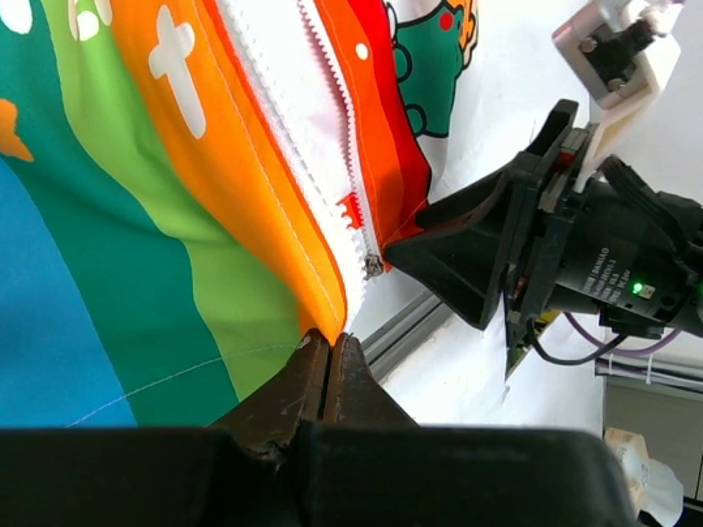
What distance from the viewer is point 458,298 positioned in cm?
29.8

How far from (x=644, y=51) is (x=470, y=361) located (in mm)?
292

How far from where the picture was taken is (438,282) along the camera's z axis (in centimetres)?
30.5

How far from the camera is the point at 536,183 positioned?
223 millimetres

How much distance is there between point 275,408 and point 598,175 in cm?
21.9

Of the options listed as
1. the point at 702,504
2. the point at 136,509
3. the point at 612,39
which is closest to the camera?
the point at 136,509

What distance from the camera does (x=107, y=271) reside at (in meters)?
0.177

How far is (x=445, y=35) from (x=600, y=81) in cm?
14.5

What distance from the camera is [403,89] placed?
1.101ft

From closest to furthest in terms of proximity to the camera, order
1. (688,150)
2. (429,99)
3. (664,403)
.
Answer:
1. (429,99)
2. (688,150)
3. (664,403)

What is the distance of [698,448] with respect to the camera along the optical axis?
123.83 inches

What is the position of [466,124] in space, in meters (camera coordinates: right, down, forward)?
(0.091, -0.109, 0.409)

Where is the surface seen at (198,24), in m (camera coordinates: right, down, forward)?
(-0.040, -0.063, 0.138)

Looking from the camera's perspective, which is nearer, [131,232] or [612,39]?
[131,232]

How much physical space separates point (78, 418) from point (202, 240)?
0.076 meters

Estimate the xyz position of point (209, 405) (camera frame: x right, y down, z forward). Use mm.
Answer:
(-58, 58, 208)

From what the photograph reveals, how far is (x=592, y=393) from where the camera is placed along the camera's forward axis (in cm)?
83.5

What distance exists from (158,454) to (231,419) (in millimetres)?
52

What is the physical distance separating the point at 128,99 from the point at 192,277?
68 mm

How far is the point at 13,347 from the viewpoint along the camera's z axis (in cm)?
15.7

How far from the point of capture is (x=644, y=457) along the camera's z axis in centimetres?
89.5

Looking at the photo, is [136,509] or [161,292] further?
[161,292]

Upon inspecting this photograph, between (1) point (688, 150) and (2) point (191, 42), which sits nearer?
(2) point (191, 42)
